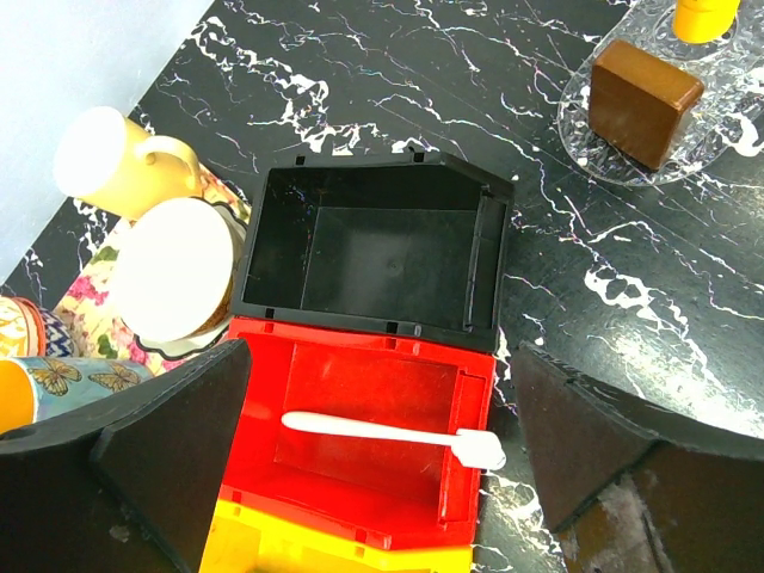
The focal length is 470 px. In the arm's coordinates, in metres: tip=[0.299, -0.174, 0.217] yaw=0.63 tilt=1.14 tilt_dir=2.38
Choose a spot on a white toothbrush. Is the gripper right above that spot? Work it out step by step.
White toothbrush: pixel (479, 450)
Spot straight below the gripper: (470, 378)
Gap right in the picture ~ 0.006 m
Gap up in the picture ~ -0.043 m
Picture right, in the arm's axes = (cos(yaw), sin(yaw)) = (cos(0.63), sin(0.63)) = (0.808, 0.589)
Picture up, in the arm's axes = (-sin(yaw), cos(yaw)) = (-0.589, 0.808)
Move = gap right * picture right + gap up * picture up = 0.006 * (0.808, 0.589) + (-0.043) * (-0.589, 0.808) = (0.030, -0.031) m
Goal = tip + move = (0.299, -0.174) + (0.030, -0.031) = (0.329, -0.205) m
Length of the move = sqrt(0.030**2 + (-0.031)**2) = 0.043 m
Lined up (within 0.02 m)? 0.043 >= 0.02, so no
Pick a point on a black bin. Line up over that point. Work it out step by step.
Black bin: pixel (383, 244)
Spot straight below the gripper: (470, 378)
Gap right in the picture ~ -0.074 m
Gap up in the picture ~ 0.111 m
Picture right, in the arm's axes = (cos(yaw), sin(yaw)) = (cos(0.63), sin(0.63)) = (0.808, 0.589)
Picture up, in the arm's axes = (-sin(yaw), cos(yaw)) = (-0.589, 0.808)
Move = gap right * picture right + gap up * picture up = -0.074 * (0.808, 0.589) + 0.111 * (-0.589, 0.808) = (-0.125, 0.046) m
Goal = tip + move = (0.299, -0.174) + (-0.125, 0.046) = (0.174, -0.128) m
Length of the move = sqrt((-0.125)**2 + 0.046**2) = 0.133 m
Lined up to begin with (within 0.02 m)? 0.133 >= 0.02, so no
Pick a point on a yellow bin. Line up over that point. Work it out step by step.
Yellow bin: pixel (247, 542)
Spot straight below the gripper: (470, 378)
Gap right in the picture ~ -0.176 m
Gap up in the picture ~ -0.121 m
Picture right, in the arm's axes = (cos(yaw), sin(yaw)) = (cos(0.63), sin(0.63)) = (0.808, 0.589)
Picture up, in the arm's axes = (-sin(yaw), cos(yaw)) = (-0.589, 0.808)
Move = gap right * picture right + gap up * picture up = -0.176 * (0.808, 0.589) + (-0.121) * (-0.589, 0.808) = (-0.071, -0.201) m
Goal = tip + move = (0.299, -0.174) + (-0.071, -0.201) = (0.228, -0.375) m
Length of the move = sqrt((-0.071)**2 + (-0.201)**2) = 0.213 m
Lined up to begin with (within 0.02 m)? 0.213 >= 0.02, so no
